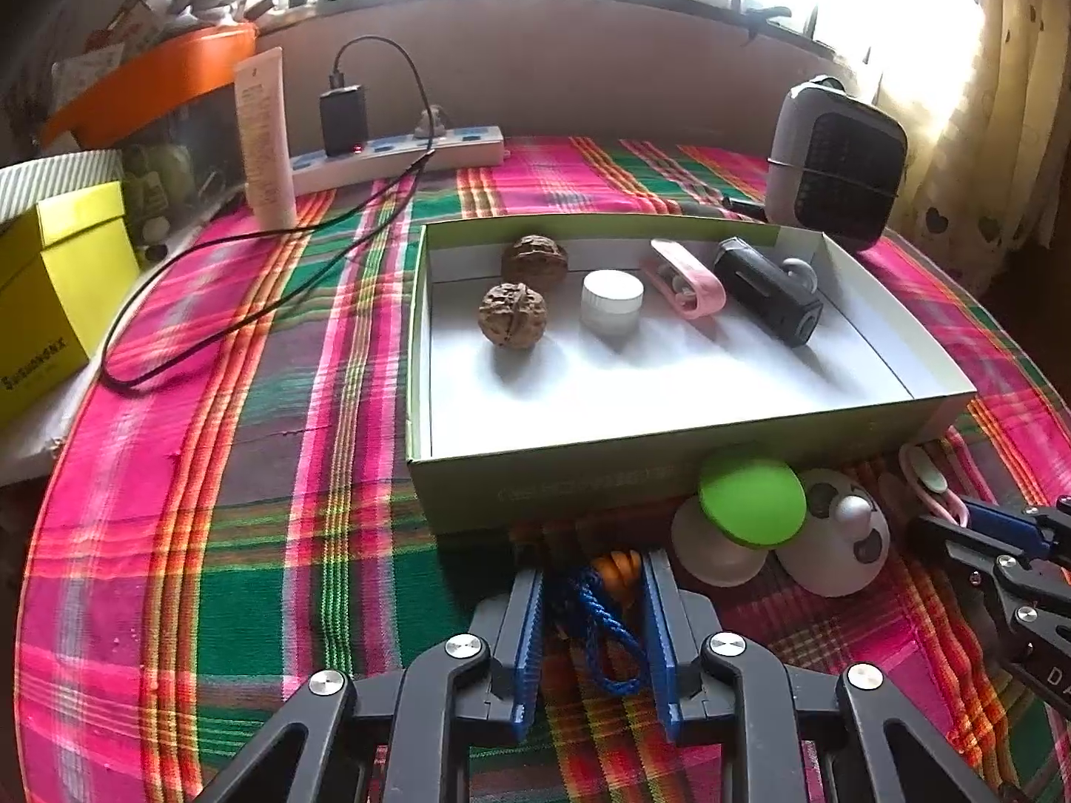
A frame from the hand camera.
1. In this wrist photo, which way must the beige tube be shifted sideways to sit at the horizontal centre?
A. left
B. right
B.
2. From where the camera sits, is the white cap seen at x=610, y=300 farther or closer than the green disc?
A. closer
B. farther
B.
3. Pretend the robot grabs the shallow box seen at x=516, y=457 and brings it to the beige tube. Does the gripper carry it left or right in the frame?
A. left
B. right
A.
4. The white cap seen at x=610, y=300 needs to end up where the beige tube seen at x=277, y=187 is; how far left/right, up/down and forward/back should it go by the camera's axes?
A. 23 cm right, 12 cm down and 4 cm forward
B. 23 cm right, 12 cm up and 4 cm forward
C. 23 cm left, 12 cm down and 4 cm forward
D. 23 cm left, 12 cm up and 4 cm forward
D.
